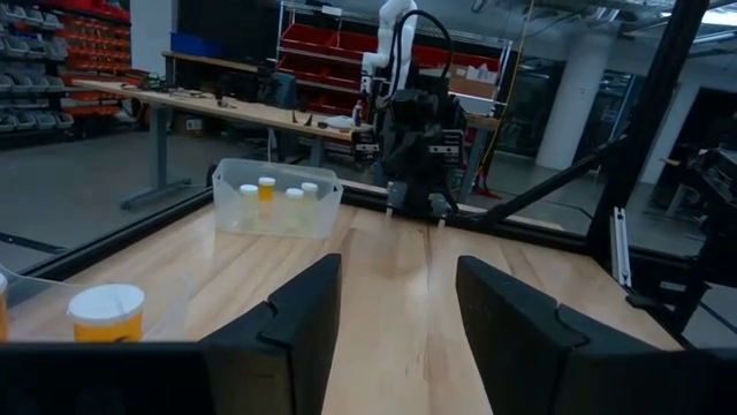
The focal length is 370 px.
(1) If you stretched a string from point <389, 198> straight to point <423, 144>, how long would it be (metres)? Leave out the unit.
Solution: 0.222
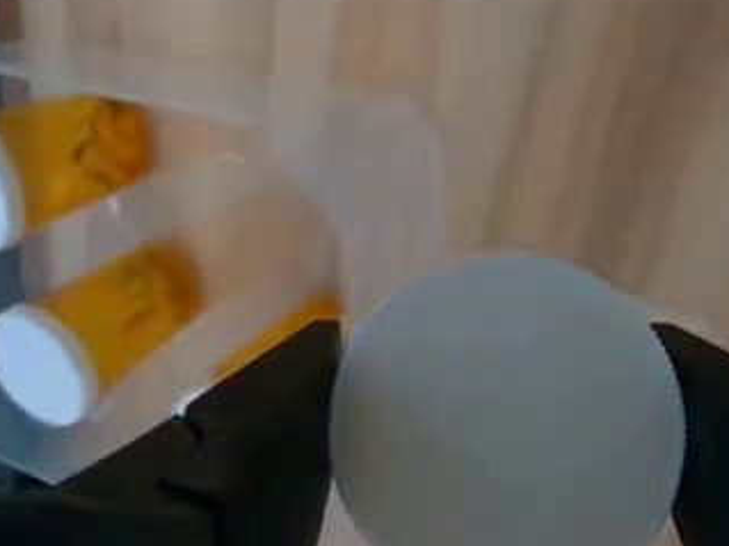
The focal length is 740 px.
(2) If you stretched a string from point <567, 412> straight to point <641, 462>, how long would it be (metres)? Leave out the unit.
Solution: 0.010
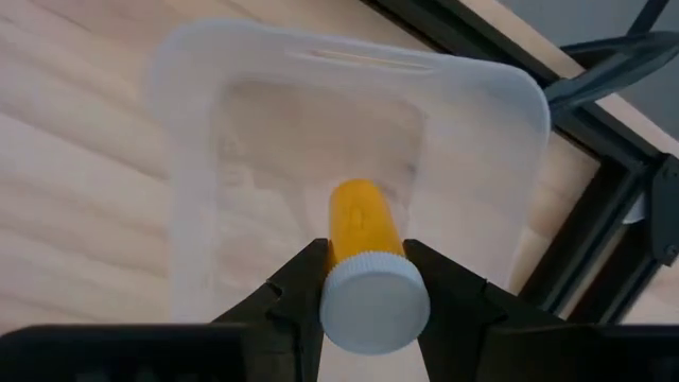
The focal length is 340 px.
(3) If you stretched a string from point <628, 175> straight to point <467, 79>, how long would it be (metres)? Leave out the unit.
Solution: 0.126
